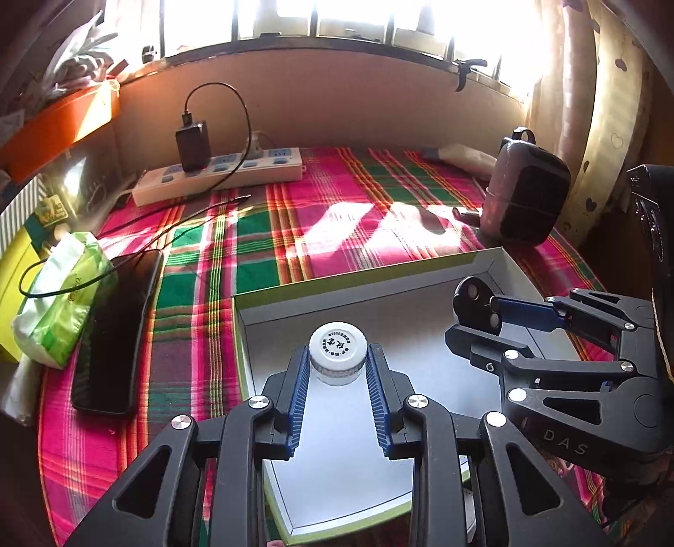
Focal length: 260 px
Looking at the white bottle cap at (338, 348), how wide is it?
2.6 cm

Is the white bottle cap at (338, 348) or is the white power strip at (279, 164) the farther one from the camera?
I think the white power strip.

